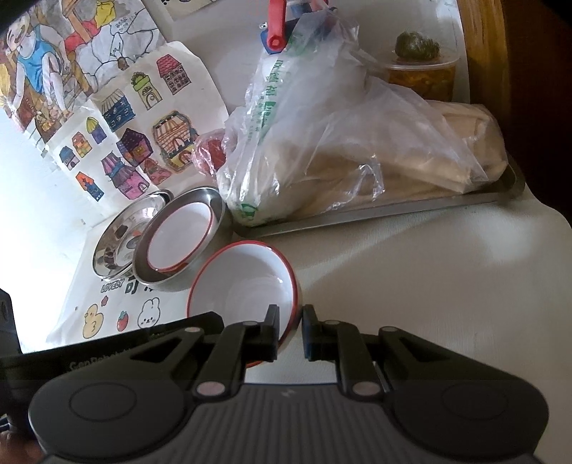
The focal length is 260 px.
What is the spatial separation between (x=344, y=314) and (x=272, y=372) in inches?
2.67

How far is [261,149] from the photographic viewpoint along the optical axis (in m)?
0.19

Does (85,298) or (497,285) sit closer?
(497,285)

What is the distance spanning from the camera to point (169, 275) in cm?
23.4

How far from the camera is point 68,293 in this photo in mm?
396

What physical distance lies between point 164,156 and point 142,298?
0.791 ft

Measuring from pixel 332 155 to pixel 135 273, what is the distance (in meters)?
0.22

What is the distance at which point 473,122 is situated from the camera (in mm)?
167

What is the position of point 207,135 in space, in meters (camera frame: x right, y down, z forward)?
(-0.108, -0.148, 0.319)

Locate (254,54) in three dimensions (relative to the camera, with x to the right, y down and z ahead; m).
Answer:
(-0.046, -0.257, 0.283)

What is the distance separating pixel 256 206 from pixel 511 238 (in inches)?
8.52

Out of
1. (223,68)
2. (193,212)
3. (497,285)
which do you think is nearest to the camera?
(497,285)

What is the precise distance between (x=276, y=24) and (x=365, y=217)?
204 mm

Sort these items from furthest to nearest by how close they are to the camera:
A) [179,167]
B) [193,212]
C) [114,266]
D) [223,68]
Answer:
[179,167] → [114,266] → [223,68] → [193,212]

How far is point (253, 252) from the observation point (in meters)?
0.17

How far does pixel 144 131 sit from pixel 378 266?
40.0 cm

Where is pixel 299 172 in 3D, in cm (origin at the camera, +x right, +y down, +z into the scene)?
(0.8, -5.9, 20.5)

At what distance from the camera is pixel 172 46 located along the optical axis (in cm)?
25.2

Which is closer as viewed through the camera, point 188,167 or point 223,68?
point 223,68

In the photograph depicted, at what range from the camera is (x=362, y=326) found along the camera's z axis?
0.17 metres

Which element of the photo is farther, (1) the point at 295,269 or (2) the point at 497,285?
(1) the point at 295,269

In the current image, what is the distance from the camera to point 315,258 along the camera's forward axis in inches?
8.92

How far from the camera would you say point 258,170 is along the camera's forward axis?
7.80 inches
